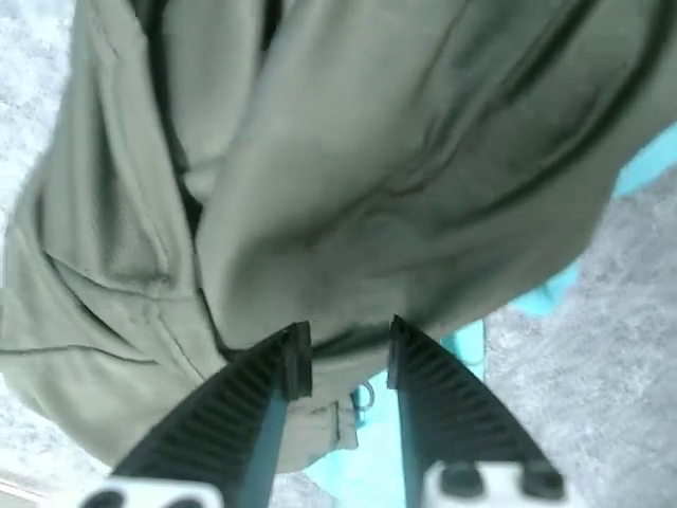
Distance of the spot at pixel [112, 314] from the lens?
Answer: roughly 0.136 m
From the camera's point of view, which is nearer: the spot at pixel [570, 354] or the spot at pixel [474, 35]?
Answer: the spot at pixel [474, 35]
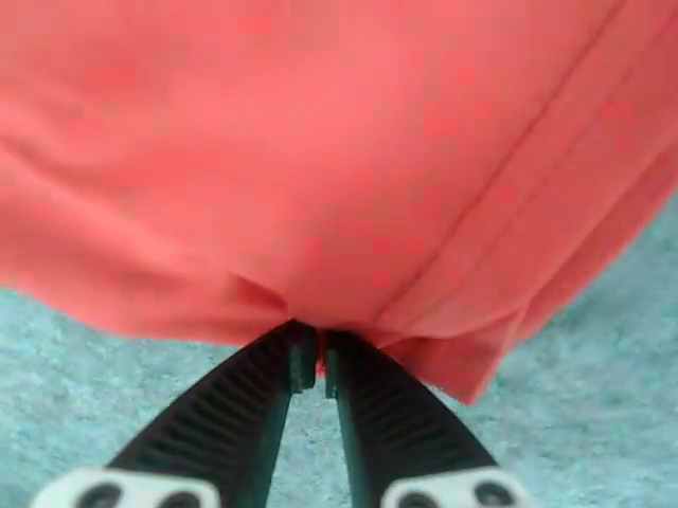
Distance of the spot at pixel [220, 440] from the lens?
Answer: roughly 0.086 m
From the camera's point of view, which is nearer: the spot at pixel [619, 471] or the spot at pixel [386, 324]?
Answer: the spot at pixel [386, 324]
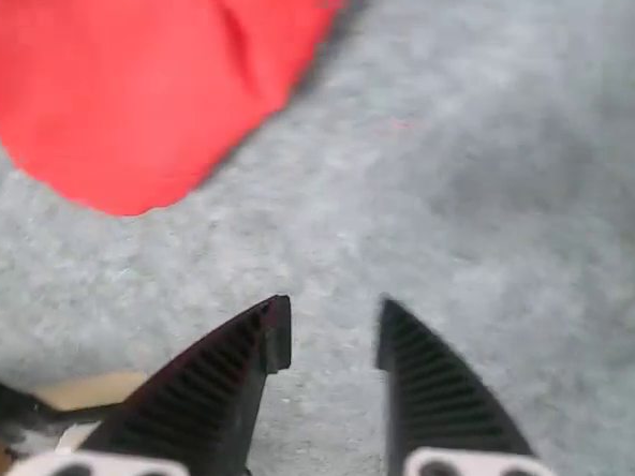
Distance of the spot at pixel [523, 367] from the lens?
Answer: roughly 0.219 m
From the camera's point of view, which is nearer: the spot at pixel [99, 92] or the spot at pixel [94, 362]?
Answer: the spot at pixel [99, 92]
